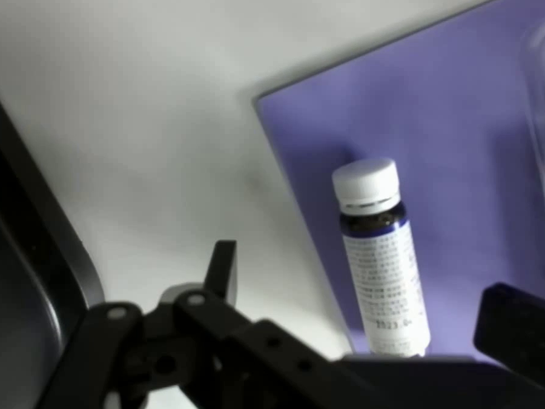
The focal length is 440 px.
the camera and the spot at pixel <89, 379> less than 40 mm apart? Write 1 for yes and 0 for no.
0
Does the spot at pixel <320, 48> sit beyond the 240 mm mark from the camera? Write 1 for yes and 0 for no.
0
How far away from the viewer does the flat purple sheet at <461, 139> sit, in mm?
159
